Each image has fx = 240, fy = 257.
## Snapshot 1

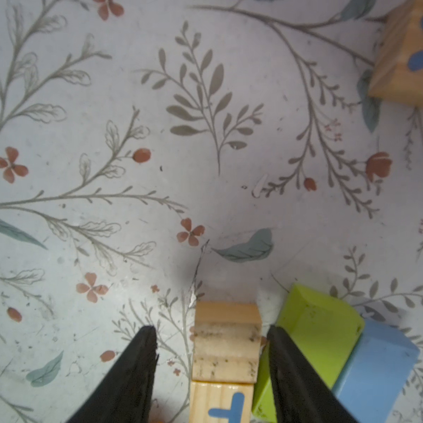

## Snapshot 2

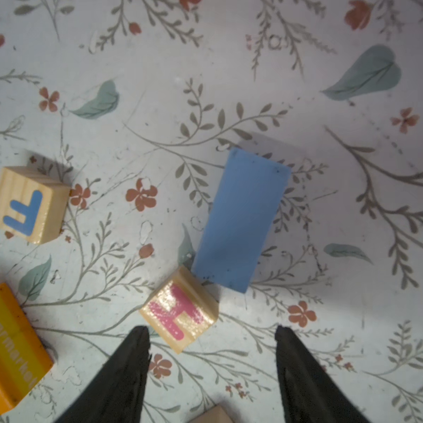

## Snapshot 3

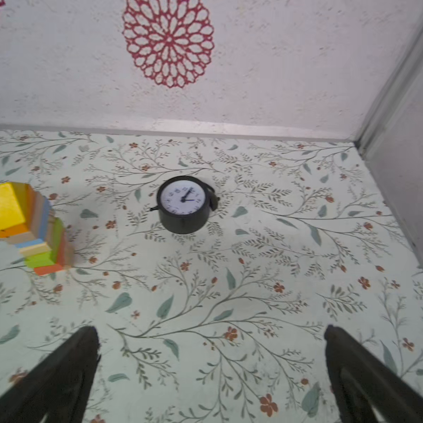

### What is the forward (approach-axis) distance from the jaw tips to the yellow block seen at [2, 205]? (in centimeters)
16.0 cm

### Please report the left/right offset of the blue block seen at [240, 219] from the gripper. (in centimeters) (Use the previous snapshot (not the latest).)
1.4 cm right

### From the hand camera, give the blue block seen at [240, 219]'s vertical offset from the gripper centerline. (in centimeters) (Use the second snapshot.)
3.3 cm up

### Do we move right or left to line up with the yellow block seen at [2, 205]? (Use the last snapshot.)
Left

